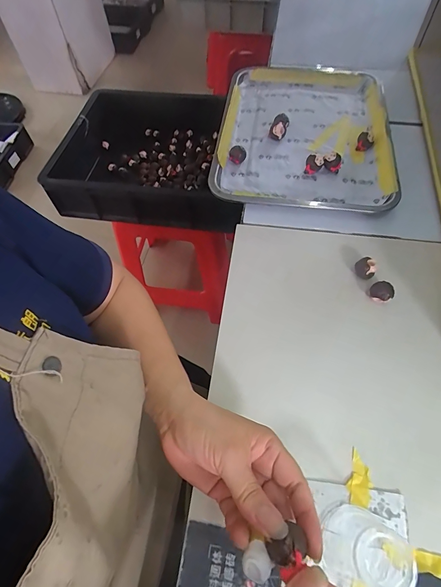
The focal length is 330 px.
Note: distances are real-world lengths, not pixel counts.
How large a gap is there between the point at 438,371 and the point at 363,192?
0.263 meters

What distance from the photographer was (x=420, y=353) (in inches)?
14.15

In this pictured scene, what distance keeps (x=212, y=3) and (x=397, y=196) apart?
1.478 meters

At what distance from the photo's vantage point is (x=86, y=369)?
0.240 metres

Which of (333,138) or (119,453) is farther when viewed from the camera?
(333,138)

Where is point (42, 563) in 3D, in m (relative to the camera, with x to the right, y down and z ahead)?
(-0.085, 0.129, 0.159)

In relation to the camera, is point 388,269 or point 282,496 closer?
point 282,496

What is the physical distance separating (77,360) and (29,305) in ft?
0.162

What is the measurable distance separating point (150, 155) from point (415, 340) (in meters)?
0.862

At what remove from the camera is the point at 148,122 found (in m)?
1.026

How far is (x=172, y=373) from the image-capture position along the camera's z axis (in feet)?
0.979

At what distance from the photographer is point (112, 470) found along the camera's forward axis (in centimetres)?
24.4

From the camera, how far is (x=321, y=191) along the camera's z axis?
48.1 centimetres

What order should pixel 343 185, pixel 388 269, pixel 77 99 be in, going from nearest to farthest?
pixel 388 269 → pixel 343 185 → pixel 77 99

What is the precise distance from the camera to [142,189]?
76.0 centimetres

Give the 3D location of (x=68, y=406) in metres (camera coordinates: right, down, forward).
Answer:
(-0.103, 0.076, 0.225)

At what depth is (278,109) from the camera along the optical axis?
1.911 ft

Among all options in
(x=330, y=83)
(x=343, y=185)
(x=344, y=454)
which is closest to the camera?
(x=344, y=454)

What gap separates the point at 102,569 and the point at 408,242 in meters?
0.463

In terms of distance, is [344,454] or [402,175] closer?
[344,454]

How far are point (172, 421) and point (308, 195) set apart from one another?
362 mm

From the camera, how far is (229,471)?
0.757 ft

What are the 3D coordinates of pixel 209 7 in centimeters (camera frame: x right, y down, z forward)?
(-4.8, -119.9, 139.7)
